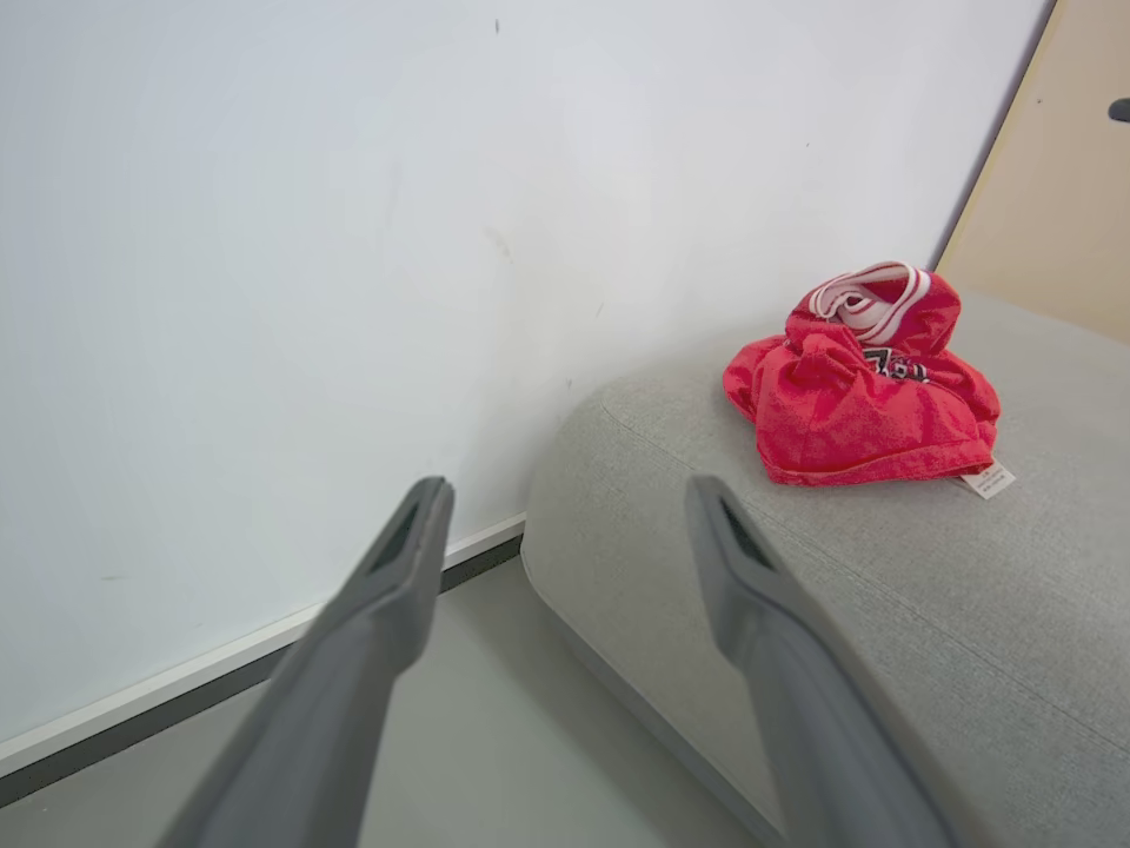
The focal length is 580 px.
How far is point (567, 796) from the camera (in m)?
0.541
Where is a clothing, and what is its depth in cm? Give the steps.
Position in the image: (865, 402)
Edges: (757, 433), (956, 356)
Apparent size = sqrt((956 - 757)^2 + (433 - 356)^2) = 213 px
Real size ≈ 15.9 cm
Distance = focal length * real size / apparent size = 580 * 15.9 / 213 = 43.3 cm
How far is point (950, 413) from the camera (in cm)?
39.9
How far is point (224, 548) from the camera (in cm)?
49.7
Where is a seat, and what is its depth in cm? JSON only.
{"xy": [977, 614], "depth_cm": 35.0}
